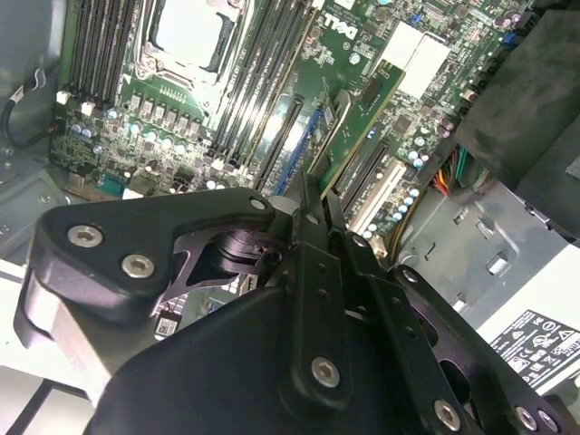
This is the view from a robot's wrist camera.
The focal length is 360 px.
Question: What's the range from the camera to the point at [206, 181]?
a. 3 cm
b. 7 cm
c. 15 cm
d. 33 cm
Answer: d. 33 cm

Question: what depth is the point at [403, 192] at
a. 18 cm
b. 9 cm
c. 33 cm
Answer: c. 33 cm

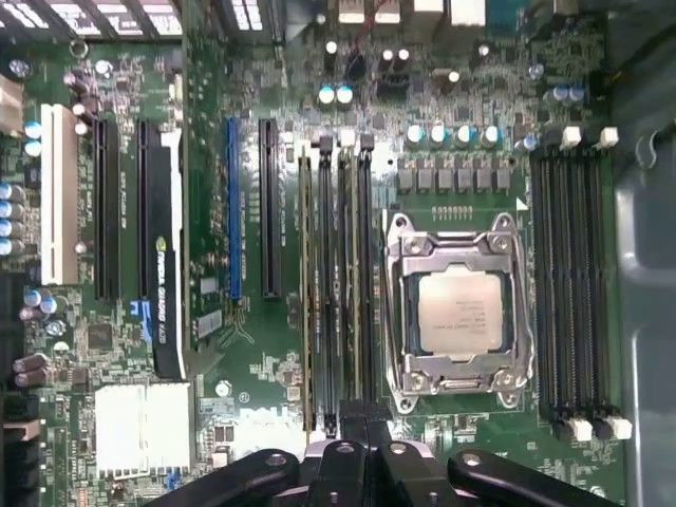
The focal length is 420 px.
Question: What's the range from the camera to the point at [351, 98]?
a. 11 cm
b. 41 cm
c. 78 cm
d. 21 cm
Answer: d. 21 cm

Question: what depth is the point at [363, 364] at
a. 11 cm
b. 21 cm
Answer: b. 21 cm

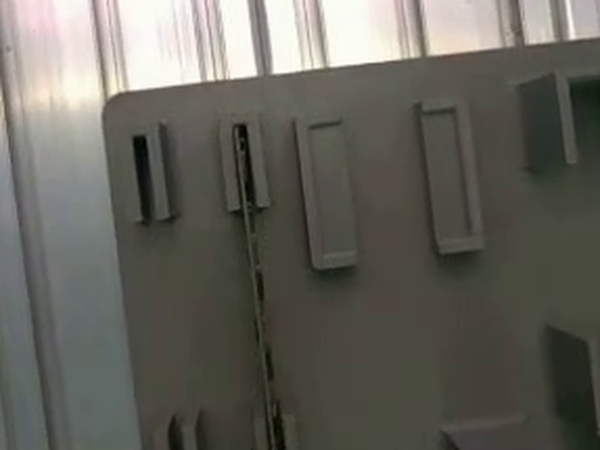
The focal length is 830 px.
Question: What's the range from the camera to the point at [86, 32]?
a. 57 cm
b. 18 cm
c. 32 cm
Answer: c. 32 cm

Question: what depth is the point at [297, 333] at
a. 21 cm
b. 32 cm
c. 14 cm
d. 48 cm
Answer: b. 32 cm

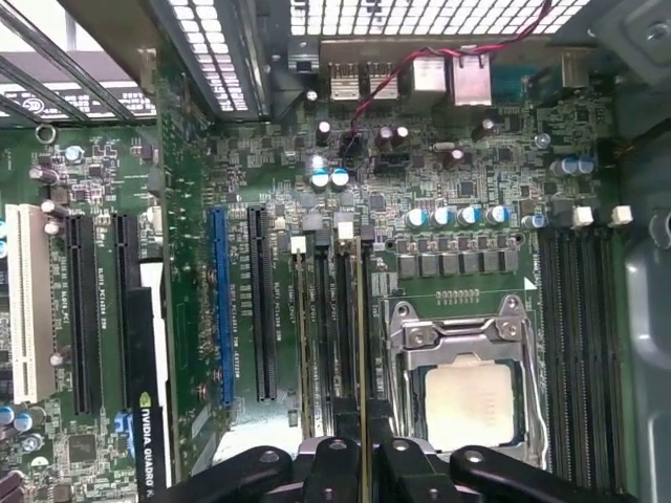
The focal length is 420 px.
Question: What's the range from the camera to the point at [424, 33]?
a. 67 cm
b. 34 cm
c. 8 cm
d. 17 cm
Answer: d. 17 cm

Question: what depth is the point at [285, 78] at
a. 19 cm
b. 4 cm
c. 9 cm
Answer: a. 19 cm

